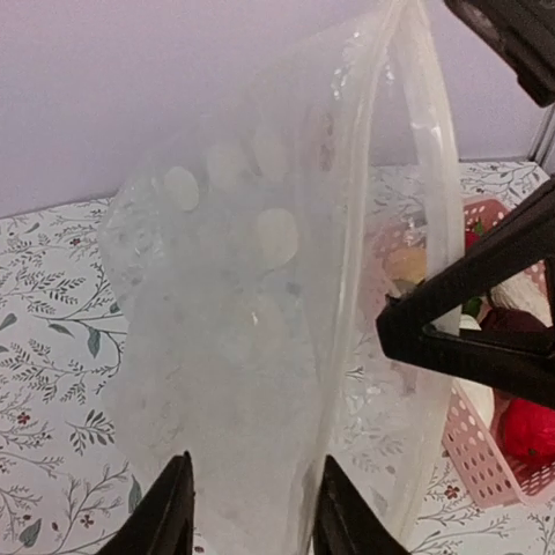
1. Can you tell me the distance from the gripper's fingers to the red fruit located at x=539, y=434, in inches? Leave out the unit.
11.5
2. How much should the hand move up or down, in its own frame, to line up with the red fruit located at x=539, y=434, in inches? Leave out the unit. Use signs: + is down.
5.4
